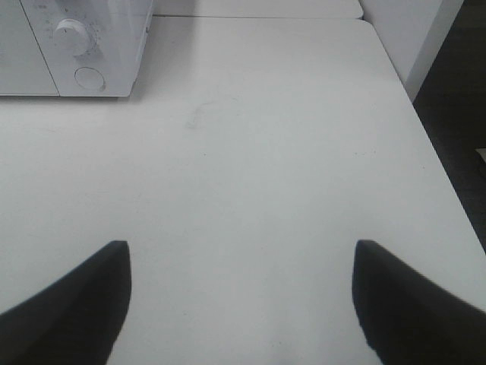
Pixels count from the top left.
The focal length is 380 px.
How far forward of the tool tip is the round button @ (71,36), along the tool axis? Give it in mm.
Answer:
Approximately 352mm.
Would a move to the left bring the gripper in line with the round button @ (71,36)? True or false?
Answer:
true
